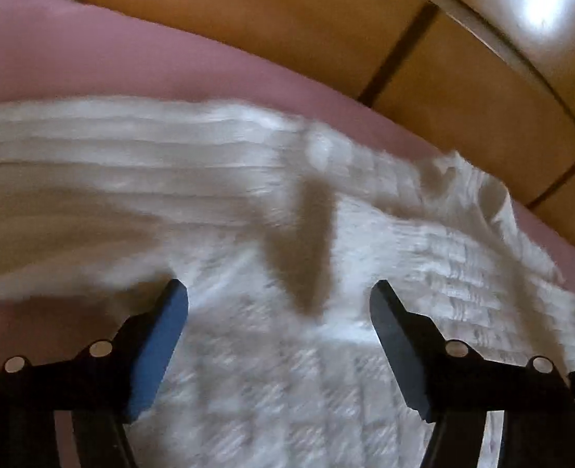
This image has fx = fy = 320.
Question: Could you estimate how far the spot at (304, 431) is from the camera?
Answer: 10.3 cm, roughly.

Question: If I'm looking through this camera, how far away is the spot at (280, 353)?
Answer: Roughly 11.7 cm.

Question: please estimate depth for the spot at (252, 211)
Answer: I'd estimate 15.1 cm.

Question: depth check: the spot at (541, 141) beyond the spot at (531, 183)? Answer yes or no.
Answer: No.

